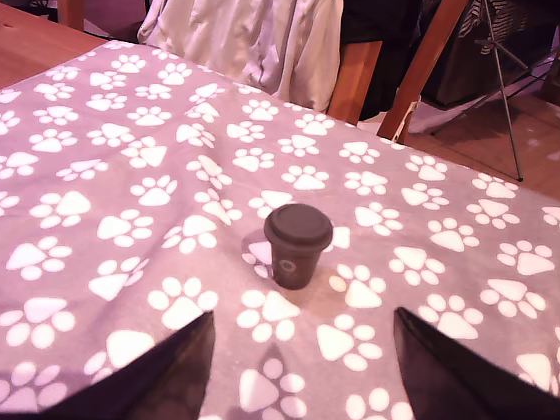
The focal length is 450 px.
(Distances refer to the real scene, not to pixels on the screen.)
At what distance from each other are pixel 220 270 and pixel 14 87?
0.287 meters

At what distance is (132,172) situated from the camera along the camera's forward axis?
0.318 metres

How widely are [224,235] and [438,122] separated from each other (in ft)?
6.428

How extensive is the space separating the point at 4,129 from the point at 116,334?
22.6 cm

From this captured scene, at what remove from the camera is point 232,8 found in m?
0.588

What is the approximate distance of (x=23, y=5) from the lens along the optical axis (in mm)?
2610

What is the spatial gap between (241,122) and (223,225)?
0.141 meters

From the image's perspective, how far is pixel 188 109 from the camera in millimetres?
394

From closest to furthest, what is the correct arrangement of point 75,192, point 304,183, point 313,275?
point 313,275
point 75,192
point 304,183

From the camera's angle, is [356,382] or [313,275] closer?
[356,382]

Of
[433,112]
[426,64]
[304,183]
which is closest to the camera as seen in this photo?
[304,183]

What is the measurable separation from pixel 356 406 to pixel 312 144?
0.222 metres

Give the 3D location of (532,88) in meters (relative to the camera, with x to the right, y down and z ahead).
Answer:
(1.319, -0.635, 2.381)

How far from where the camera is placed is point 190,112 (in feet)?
1.239

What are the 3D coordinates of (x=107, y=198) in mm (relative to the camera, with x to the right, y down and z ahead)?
(-111, -7, 294)

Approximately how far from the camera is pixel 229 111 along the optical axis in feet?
1.300

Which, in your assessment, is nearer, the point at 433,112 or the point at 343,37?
the point at 343,37

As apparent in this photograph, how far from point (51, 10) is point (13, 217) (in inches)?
112.18

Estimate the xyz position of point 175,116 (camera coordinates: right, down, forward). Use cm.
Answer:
(-8.7, -7.8, 38.2)

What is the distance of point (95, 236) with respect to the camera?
0.267 metres

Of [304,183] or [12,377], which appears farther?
[304,183]

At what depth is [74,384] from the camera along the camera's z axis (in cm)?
19.2

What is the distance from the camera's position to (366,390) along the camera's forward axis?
0.667ft
